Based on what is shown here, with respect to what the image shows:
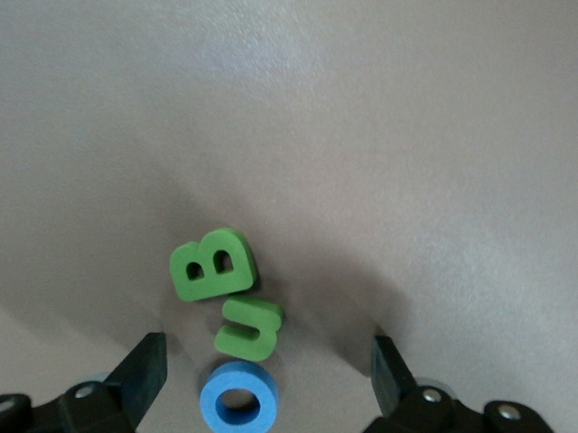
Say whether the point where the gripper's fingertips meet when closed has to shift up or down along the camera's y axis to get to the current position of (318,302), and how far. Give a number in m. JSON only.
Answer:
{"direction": "up", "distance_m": 0.029}

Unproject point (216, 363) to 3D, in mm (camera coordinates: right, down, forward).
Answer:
(-32, 62, 149)

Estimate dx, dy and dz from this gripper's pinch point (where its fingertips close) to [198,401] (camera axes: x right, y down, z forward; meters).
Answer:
(-0.031, 0.018, -0.011)

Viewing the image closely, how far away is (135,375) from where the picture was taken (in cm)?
12.2

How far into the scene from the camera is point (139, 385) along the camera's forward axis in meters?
0.124

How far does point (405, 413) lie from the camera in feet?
0.315

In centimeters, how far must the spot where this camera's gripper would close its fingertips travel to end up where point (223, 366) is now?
2.6

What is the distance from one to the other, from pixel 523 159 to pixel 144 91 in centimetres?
14.4

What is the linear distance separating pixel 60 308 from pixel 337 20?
161 millimetres

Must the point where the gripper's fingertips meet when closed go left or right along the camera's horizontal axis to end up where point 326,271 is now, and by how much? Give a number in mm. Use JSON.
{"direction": "right", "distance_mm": 24}

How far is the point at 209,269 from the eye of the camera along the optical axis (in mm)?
134

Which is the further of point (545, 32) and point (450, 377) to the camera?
point (450, 377)

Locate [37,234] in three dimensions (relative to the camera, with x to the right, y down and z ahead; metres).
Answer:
(-0.106, 0.006, 0.144)

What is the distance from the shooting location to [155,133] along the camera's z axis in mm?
134

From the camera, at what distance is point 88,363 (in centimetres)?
15.3

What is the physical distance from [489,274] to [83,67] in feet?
0.577

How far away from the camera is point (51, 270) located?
0.146 meters

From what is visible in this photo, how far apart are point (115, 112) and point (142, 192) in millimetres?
32

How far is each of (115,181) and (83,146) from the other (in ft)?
0.060

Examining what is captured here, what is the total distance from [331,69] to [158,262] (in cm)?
10.1

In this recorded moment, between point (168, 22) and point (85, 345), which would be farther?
point (85, 345)

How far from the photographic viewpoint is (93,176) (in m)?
0.139

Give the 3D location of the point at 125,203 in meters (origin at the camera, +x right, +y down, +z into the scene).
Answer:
(-0.066, -0.007, 0.140)

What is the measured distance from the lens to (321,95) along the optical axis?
0.128 meters
